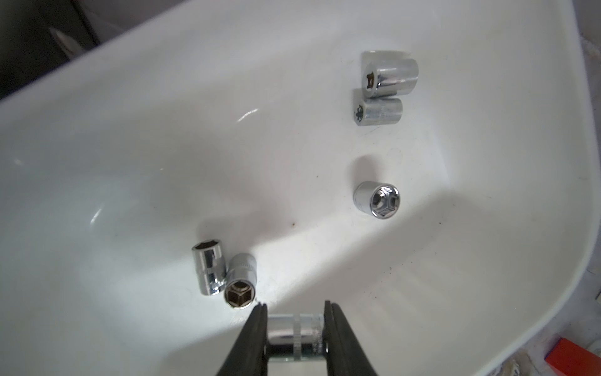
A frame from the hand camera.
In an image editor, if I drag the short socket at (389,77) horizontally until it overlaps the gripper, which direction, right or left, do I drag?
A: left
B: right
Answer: A
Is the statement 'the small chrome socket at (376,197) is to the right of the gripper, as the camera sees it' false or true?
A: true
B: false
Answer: A
